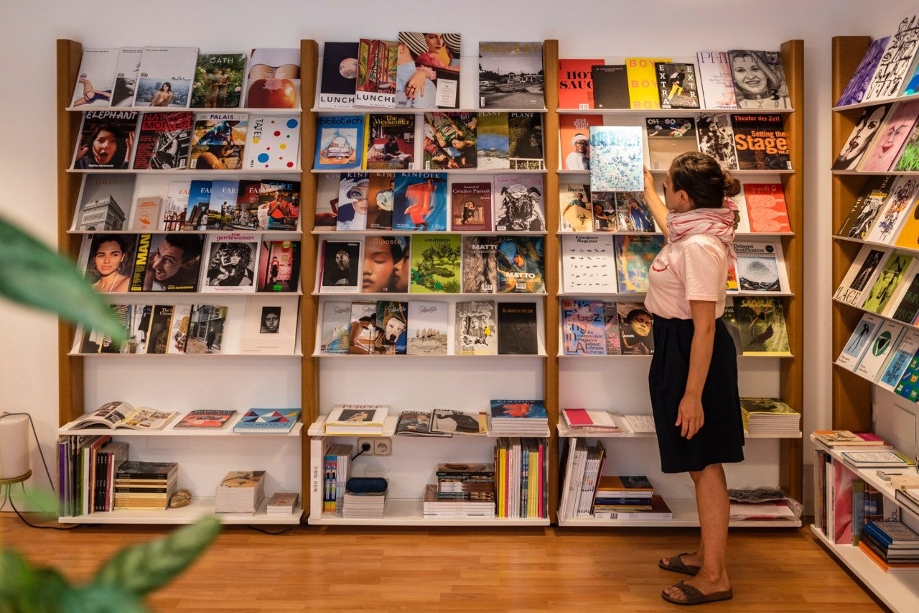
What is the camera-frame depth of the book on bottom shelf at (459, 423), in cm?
345.1
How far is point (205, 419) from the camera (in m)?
3.504
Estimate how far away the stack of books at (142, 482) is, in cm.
349.8
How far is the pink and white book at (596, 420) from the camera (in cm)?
341.4
